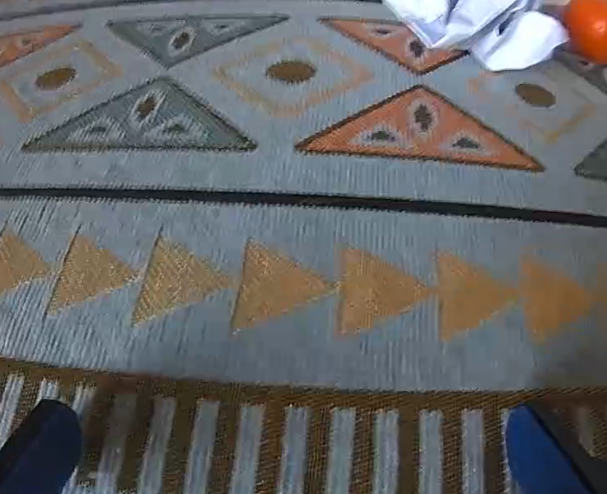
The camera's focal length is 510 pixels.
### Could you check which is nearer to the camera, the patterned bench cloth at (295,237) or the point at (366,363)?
point at (366,363)

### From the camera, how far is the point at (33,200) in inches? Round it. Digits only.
6

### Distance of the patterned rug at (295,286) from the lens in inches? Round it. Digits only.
5

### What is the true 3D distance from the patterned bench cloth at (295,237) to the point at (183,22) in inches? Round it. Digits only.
5

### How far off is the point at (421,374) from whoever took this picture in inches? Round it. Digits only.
5

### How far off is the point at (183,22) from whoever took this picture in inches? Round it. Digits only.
8

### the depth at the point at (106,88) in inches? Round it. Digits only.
7

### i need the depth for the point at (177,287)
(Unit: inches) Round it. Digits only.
5

